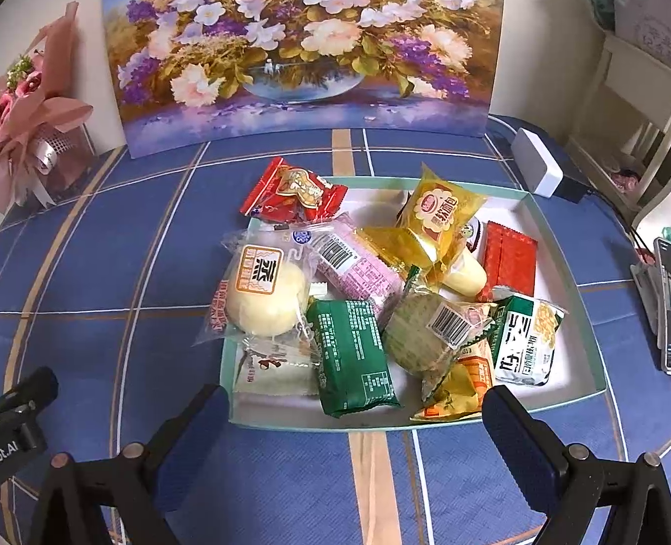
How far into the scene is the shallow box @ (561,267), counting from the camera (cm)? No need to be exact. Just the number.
24
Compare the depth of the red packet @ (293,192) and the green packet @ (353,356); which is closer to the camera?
green packet
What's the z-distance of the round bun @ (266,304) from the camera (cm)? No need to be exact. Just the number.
18
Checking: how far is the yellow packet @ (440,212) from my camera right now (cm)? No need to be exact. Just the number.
21
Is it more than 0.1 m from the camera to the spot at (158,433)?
no
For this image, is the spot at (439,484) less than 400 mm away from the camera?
yes
